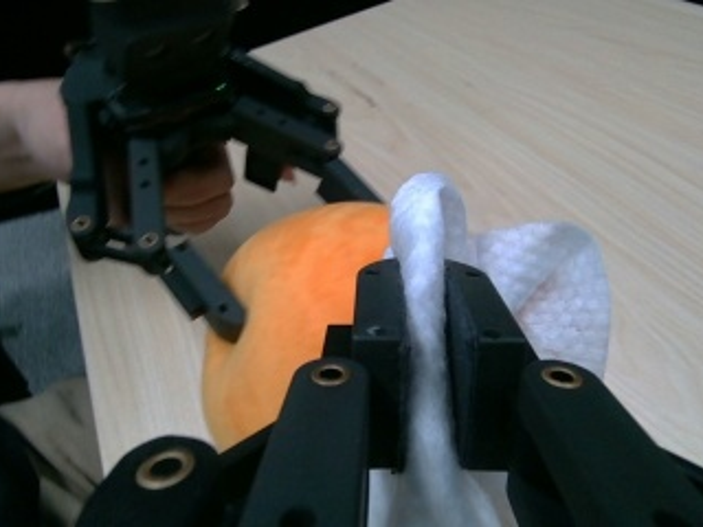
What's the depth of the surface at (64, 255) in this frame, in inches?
55.9
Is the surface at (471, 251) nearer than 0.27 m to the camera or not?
yes
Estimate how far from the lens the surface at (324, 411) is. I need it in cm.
6.0
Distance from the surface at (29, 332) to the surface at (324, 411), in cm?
143.2
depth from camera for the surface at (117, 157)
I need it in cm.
19.8
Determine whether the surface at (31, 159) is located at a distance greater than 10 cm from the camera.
yes
